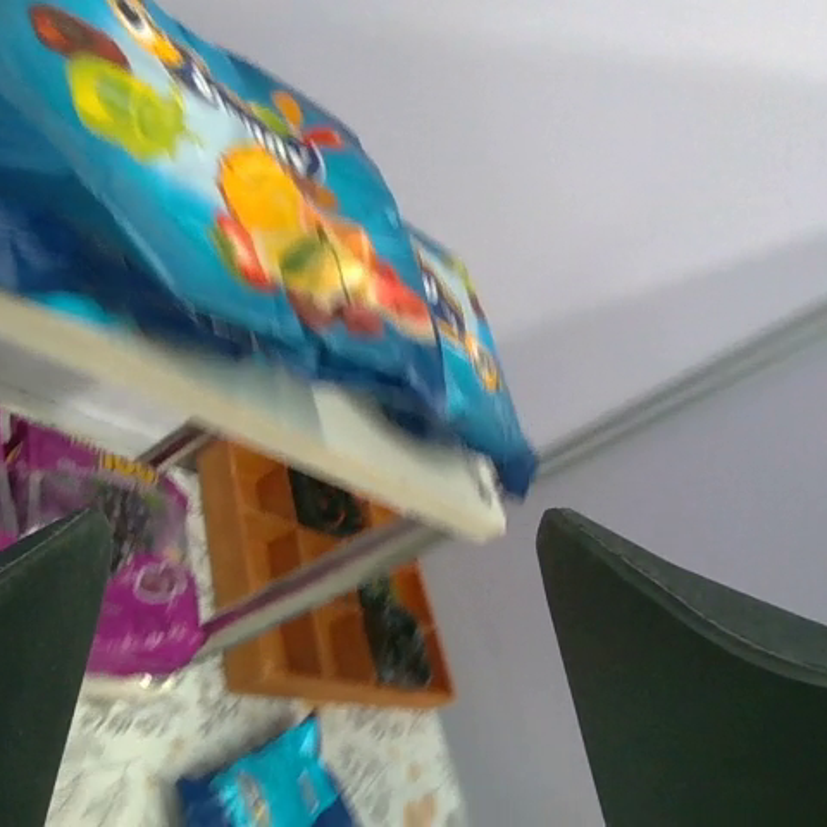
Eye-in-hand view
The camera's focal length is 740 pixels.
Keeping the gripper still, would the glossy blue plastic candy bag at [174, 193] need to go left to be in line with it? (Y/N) N
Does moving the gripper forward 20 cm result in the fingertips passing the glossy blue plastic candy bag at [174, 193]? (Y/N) Y
